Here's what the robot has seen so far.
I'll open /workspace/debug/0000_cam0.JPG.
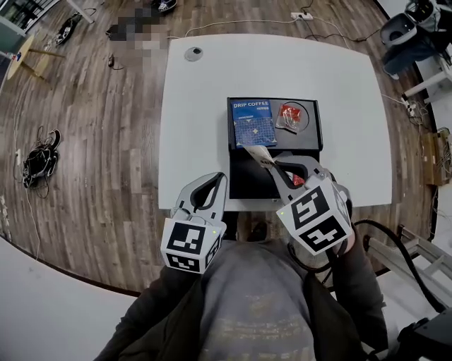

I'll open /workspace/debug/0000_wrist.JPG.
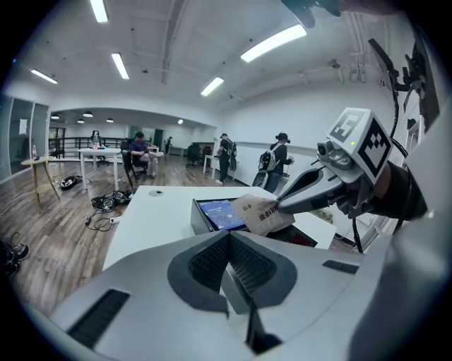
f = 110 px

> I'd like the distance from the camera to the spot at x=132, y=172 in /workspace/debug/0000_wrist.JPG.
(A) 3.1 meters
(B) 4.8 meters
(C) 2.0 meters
C
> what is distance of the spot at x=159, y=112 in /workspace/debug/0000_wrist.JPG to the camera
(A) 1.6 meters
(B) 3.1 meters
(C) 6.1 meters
B
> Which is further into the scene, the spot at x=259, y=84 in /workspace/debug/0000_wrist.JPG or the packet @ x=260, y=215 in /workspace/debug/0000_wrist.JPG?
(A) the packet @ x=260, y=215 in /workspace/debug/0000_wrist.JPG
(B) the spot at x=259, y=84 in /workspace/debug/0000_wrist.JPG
B
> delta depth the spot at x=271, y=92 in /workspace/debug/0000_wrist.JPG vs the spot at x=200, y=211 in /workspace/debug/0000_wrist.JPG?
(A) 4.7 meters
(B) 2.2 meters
B
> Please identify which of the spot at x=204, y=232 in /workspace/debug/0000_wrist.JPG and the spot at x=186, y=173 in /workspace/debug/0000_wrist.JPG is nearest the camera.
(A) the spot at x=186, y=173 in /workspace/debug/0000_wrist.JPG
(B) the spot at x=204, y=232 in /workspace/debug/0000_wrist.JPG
B
